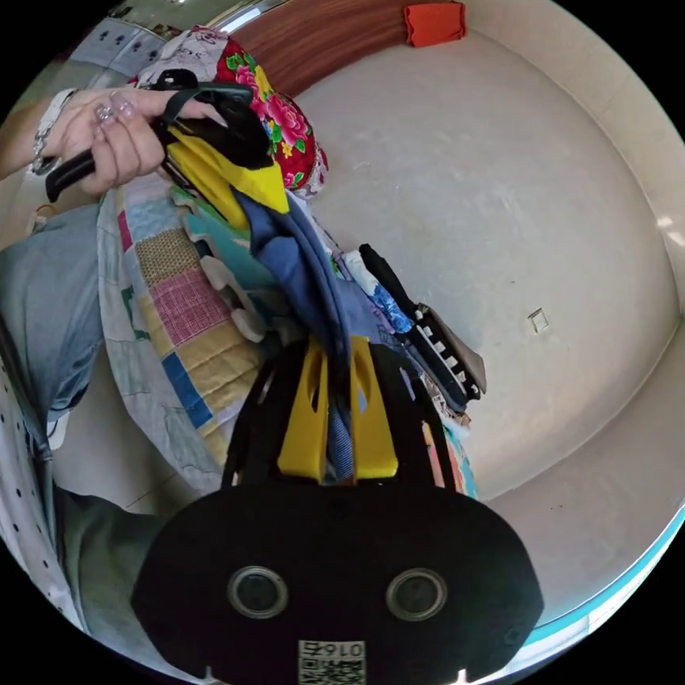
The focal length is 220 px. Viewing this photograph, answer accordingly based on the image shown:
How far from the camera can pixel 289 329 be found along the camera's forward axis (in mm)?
269

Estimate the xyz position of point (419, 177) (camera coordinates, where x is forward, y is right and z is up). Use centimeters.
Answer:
(101.5, 44.8, 93.9)

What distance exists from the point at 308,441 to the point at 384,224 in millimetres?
1313

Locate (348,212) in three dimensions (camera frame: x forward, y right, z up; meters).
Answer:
(1.179, 0.035, 0.769)

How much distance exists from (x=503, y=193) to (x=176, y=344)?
1.561 meters

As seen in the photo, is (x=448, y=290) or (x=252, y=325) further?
(x=448, y=290)

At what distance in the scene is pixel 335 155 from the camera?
1.087 m

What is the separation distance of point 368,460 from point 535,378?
5.361ft

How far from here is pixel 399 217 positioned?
3.656ft

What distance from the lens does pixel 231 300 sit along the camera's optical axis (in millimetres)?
238

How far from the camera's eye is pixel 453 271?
1105 mm

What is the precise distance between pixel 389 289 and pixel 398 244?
1.511 ft

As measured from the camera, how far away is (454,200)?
998 millimetres

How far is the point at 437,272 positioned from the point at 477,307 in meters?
0.308

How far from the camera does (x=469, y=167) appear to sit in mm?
912

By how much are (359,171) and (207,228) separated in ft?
4.076

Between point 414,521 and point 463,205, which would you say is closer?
point 414,521

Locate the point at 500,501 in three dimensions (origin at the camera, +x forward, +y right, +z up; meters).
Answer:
(1.395, 1.434, -1.441)

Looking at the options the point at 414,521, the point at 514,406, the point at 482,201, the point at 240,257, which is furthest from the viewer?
the point at 514,406

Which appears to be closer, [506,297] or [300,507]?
[300,507]

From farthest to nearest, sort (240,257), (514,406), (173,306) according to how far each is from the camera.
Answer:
(514,406)
(240,257)
(173,306)

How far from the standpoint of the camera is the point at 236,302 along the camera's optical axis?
240 mm

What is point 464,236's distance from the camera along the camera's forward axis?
3.410ft
